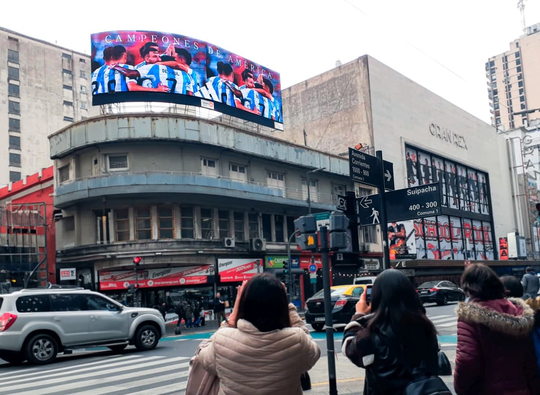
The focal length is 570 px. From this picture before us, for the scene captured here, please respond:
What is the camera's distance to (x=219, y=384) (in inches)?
138

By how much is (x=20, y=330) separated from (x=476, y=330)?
1230 cm

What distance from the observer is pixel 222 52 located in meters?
34.6

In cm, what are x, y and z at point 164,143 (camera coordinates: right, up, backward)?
(-556, 288, -2992)

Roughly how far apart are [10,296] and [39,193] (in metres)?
22.6

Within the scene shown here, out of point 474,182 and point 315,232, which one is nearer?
point 315,232

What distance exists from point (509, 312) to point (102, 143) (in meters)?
27.4

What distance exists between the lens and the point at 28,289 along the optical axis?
45.8 ft

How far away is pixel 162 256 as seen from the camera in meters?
29.0

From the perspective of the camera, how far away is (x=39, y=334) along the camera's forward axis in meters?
13.7

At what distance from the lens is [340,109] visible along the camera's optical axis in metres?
49.1

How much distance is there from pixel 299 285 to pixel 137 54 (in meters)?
17.0

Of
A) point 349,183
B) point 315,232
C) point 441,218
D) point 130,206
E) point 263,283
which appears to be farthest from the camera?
point 441,218

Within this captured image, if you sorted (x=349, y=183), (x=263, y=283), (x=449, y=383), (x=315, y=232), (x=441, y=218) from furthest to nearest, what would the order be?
(x=441, y=218) → (x=349, y=183) → (x=315, y=232) → (x=449, y=383) → (x=263, y=283)

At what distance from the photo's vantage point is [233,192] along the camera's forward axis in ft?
103

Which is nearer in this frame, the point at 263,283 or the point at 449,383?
the point at 263,283

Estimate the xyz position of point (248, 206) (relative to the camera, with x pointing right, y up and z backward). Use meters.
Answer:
(-1.28, -0.57, -33.94)

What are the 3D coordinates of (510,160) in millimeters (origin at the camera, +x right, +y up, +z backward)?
(30585, 4741, -71750)

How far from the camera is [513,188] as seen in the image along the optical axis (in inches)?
2790

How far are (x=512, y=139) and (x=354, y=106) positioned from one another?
3444cm

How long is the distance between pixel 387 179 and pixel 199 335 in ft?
43.7

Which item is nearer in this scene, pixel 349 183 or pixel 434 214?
pixel 434 214

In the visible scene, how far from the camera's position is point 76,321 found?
46.7 ft
